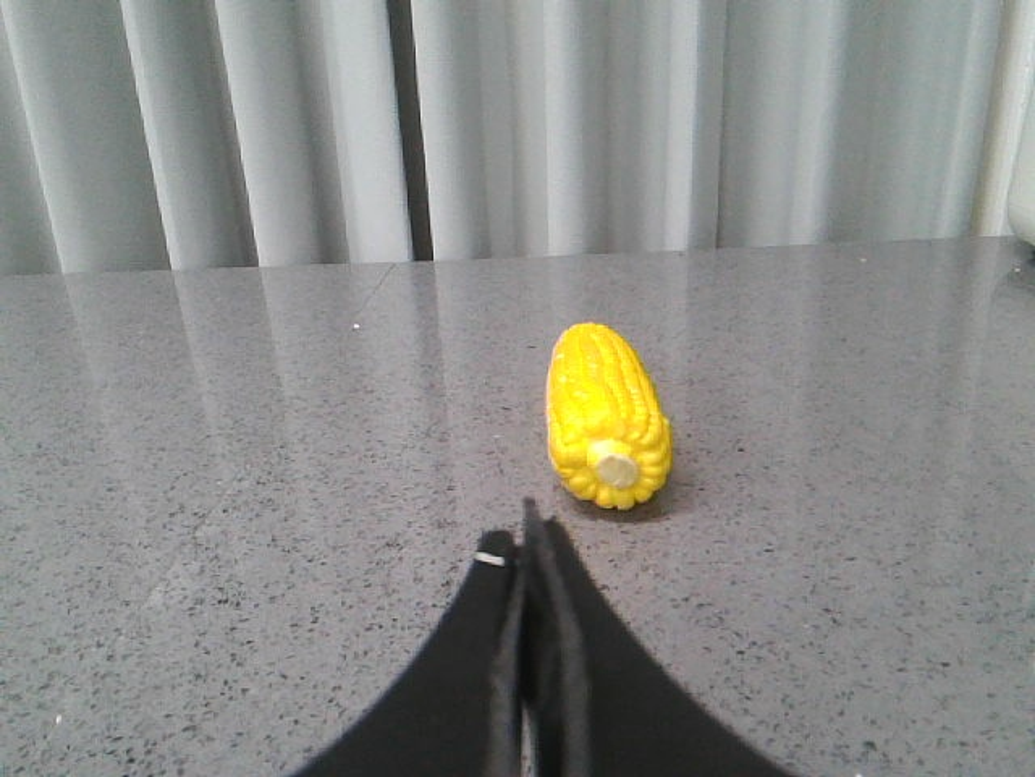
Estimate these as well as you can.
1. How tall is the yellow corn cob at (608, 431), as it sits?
4.6 cm
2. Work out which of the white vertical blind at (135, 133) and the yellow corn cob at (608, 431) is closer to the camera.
The yellow corn cob
